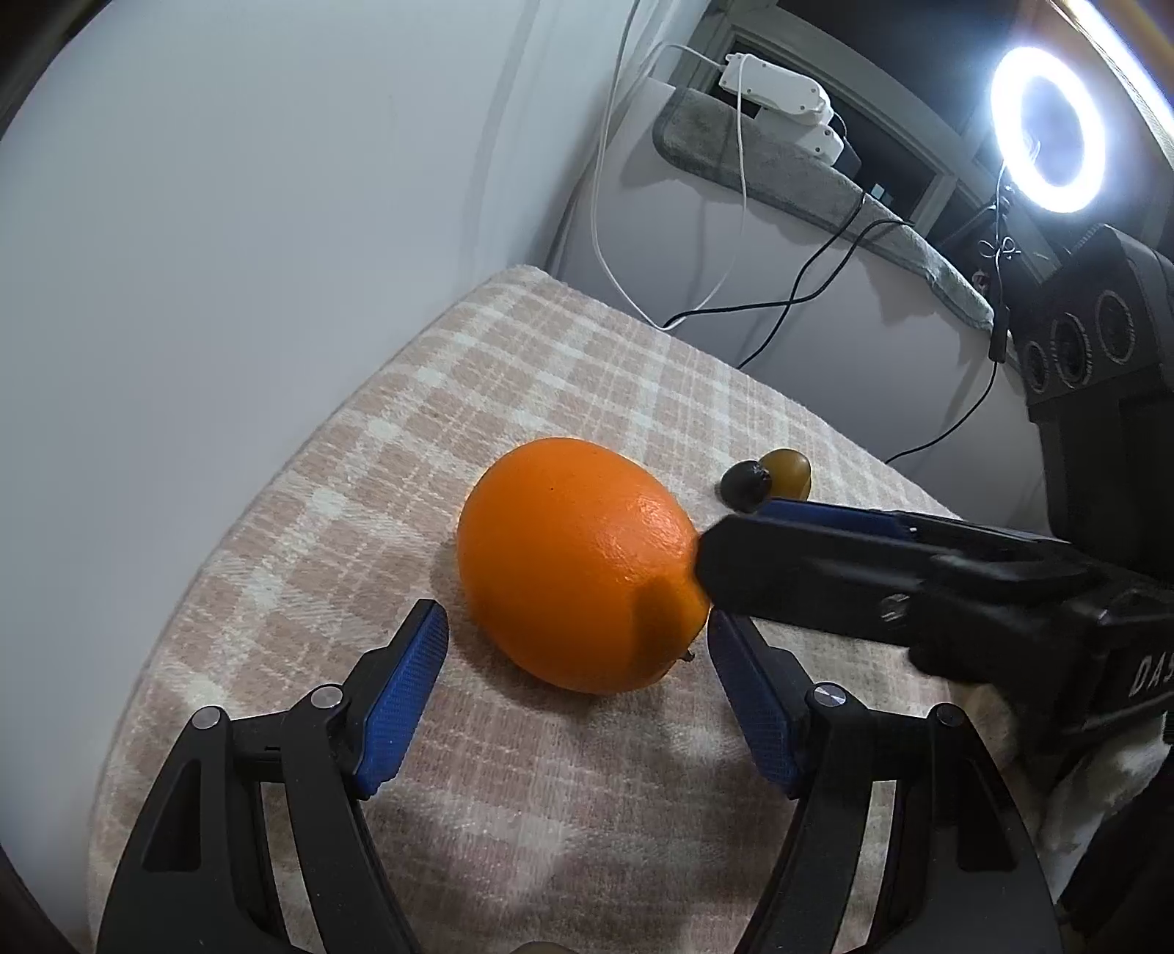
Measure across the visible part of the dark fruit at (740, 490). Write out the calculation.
Actual size ≈ 2.7 cm
Edge pixels: (726, 505), (764, 467)
Size in the image = √((764 - 726)² + (505 - 467)²) = 54 px
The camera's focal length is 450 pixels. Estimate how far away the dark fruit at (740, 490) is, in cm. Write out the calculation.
Distance from the camera = focal length × actual size / size in the image = 450 × 2.7 / 54 = 22.5 cm
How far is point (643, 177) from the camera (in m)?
0.371
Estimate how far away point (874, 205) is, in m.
0.314
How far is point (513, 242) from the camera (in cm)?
30.7
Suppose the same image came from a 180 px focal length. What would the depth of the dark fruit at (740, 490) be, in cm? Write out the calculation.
Distance from the camera = focal length × actual size / size in the image = 180 × 2.7 / 54 = 9.0 cm
